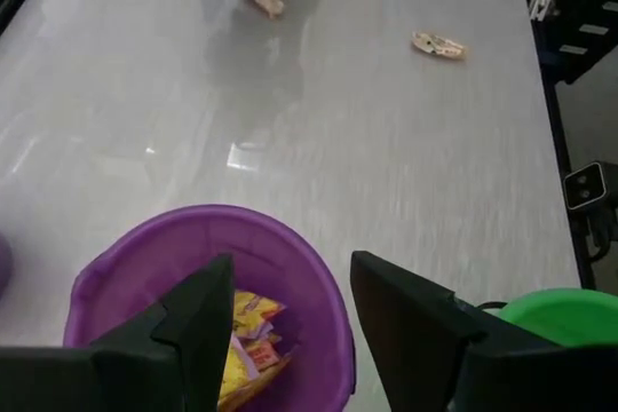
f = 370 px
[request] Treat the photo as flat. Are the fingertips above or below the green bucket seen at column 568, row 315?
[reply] Above.
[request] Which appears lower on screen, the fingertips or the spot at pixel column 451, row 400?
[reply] The spot at pixel column 451, row 400.
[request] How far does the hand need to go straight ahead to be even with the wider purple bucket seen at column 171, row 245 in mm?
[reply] ~137 millimetres.
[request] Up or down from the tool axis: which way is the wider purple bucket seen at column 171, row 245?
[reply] Down.
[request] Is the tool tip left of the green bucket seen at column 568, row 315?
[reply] Yes.
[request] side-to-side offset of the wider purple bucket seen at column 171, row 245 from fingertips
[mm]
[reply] 70 millimetres to the left.
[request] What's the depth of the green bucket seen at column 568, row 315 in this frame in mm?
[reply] ~245 millimetres.
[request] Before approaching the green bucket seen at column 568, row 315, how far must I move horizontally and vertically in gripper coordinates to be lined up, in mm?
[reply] 197 millimetres to the right, 94 millimetres down.
